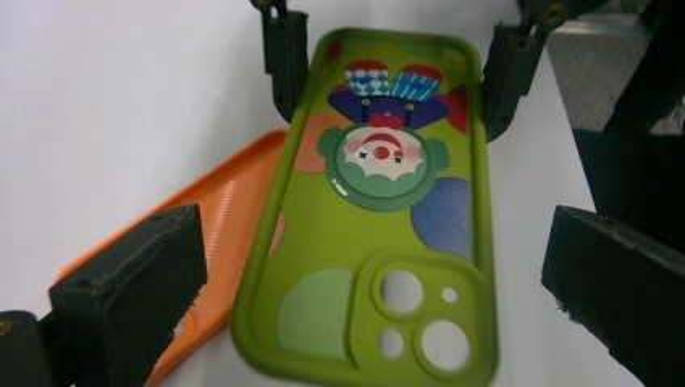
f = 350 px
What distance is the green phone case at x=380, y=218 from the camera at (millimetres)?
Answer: 100mm or so.
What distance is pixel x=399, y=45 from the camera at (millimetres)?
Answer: 159mm or so.
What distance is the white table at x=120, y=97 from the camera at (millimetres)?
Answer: 248mm or so.
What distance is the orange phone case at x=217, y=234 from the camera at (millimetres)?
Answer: 197mm or so.
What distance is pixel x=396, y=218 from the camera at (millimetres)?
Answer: 100mm or so.
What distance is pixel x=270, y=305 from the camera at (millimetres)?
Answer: 87mm or so.
